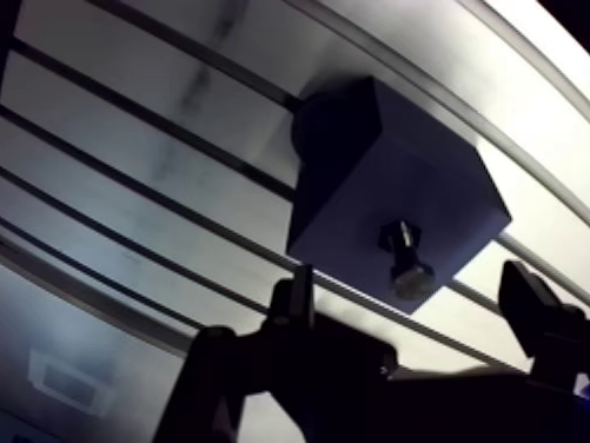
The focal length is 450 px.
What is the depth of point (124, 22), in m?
0.206
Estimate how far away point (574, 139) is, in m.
0.240
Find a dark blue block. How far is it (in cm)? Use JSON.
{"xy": [391, 170], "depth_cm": 17.9}
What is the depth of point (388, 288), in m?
0.216
